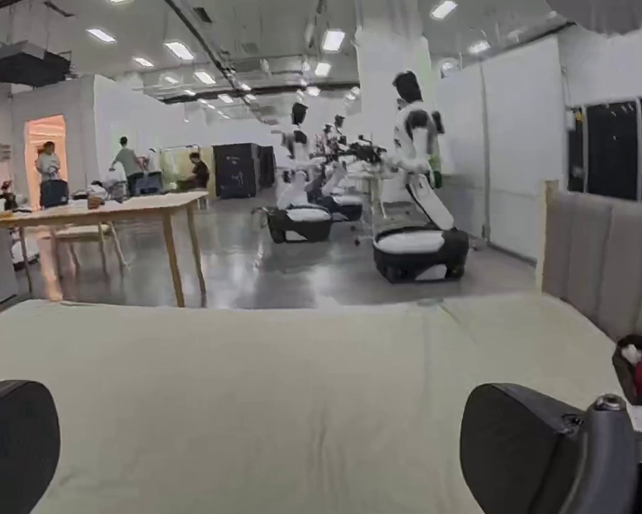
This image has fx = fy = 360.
Point (x=57, y=344) vs point (x=431, y=410), which is nearer the lens?
Answer: Point (x=431, y=410)
what is distance of point (x=532, y=191) to the camera
Give it in metres.
Answer: Approx. 2.61 m
Which is closest to the camera between point (x=445, y=498) and point (x=286, y=176)?
Answer: Point (x=445, y=498)
Is point (x=400, y=112) nearer to the point the photo was taken from than point (x=81, y=144)? Return a boolean.
Answer: True
how far is point (x=400, y=112) from point (x=431, y=410) in real life
Give it in metres.
Answer: Approx. 2.26 m
Kindly provide the distance between point (x=445, y=498) and point (x=81, y=144). Give it in metres.
Answer: Approx. 7.68 m
